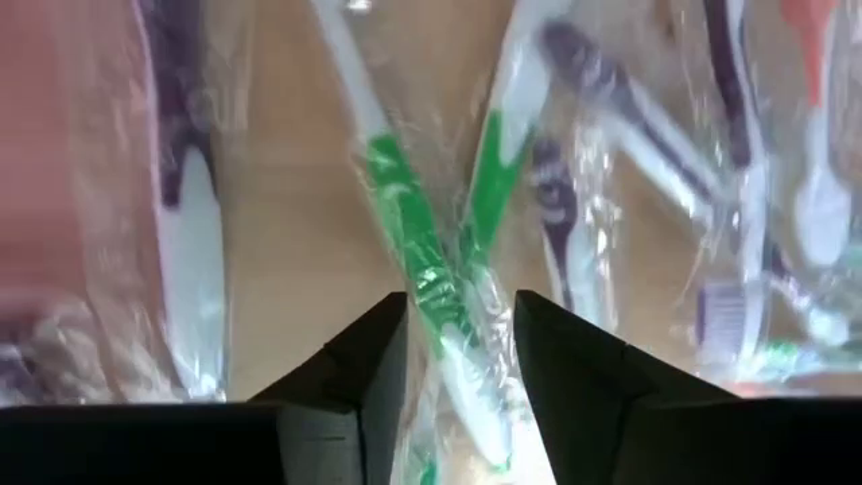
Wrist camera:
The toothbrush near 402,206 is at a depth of 11.2 centimetres.
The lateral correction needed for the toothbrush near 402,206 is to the left.
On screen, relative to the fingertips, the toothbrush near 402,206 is higher.
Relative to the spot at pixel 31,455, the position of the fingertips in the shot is higher.
